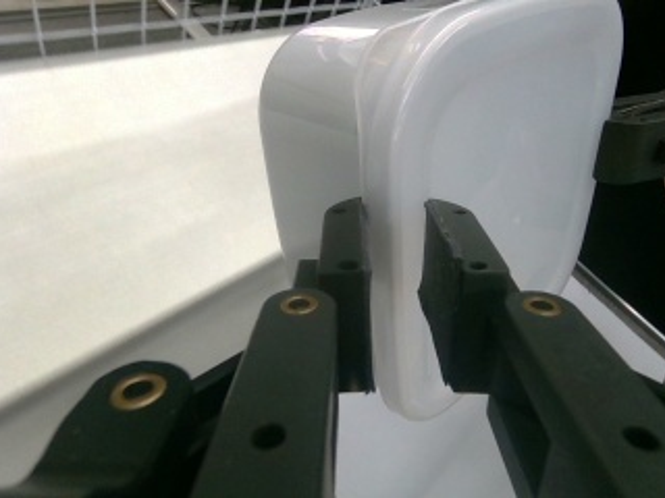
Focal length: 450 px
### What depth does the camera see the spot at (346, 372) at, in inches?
approximately 3.2 inches

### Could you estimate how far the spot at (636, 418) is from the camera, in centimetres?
approximately 4.7 centimetres

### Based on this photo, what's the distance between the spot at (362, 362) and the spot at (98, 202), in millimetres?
approximately 399 millimetres

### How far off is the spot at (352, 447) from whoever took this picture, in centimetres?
approximately 36.9 centimetres

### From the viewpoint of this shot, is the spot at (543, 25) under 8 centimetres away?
no

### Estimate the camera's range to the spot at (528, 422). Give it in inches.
approximately 2.5 inches

